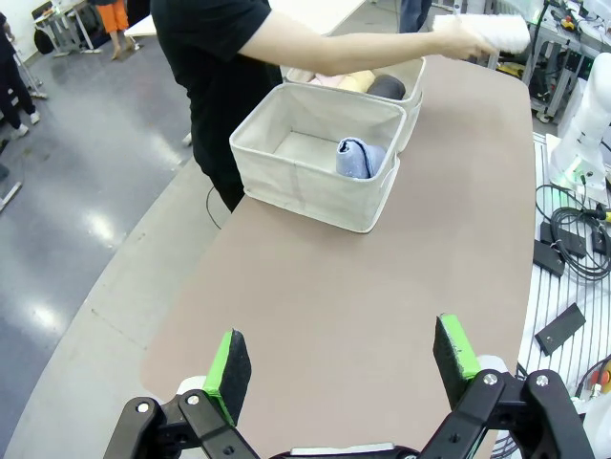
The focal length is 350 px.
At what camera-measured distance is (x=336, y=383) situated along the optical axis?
0.494m

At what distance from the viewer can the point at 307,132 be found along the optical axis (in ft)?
2.575

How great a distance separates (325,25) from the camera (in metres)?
1.165

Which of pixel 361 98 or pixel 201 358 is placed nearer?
pixel 201 358

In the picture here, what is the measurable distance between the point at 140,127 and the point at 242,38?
2.175 m

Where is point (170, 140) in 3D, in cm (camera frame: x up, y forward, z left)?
(63.3, 219.2, 91.5)

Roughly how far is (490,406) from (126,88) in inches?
135.02

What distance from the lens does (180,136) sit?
2.205 m

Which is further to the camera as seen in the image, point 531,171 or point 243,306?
point 531,171

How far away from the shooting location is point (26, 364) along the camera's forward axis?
1.385m

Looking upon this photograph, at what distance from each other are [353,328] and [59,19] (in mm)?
5230

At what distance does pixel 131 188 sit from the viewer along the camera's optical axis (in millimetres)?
1978

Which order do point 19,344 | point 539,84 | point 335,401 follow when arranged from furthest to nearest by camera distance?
point 539,84, point 19,344, point 335,401

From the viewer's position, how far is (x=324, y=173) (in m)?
0.542

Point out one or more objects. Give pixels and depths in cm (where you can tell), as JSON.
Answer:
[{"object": "light blue towel", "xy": [358, 157], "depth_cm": 50.7}, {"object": "pink roll", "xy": [332, 80]}, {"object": "yellow roll", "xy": [351, 82]}, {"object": "dark grey roll", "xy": [387, 88], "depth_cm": 74.9}]

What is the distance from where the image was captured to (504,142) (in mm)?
741

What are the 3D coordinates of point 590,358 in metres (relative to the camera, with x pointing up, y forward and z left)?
(-0.290, 0.564, -0.665)

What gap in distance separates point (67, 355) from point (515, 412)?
1.943 m
